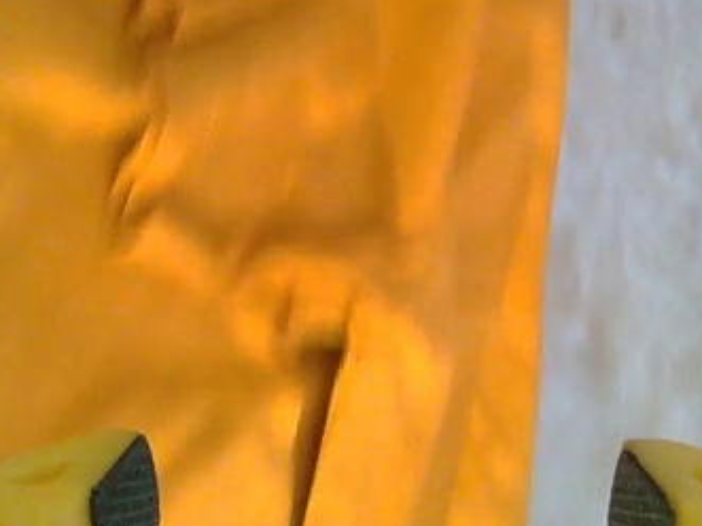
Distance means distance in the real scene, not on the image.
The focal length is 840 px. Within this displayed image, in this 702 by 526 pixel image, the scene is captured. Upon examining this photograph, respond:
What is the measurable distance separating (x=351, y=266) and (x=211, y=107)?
0.192 feet

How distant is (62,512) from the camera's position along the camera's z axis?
7.6cm

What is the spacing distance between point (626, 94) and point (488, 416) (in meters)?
0.16

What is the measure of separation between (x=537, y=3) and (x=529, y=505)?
19.3 centimetres

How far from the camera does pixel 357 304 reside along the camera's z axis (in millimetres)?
236

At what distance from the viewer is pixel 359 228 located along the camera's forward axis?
236mm

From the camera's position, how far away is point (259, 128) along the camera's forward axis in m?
0.22

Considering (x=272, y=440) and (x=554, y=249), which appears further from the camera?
(x=554, y=249)

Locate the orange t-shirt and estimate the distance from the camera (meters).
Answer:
(242, 79), 0.214 meters

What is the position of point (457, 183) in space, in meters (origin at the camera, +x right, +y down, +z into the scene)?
(0.034, -0.026, 0.266)

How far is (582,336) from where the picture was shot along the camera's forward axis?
349 millimetres

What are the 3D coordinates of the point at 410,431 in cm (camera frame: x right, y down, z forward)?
(1.8, 5.0, 25.5)

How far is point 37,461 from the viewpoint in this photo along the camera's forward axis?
0.09 metres

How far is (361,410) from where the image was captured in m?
0.25

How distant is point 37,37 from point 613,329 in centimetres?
27.0

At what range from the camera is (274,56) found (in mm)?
219

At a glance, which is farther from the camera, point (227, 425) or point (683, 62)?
point (683, 62)

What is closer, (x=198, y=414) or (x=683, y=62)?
(x=198, y=414)
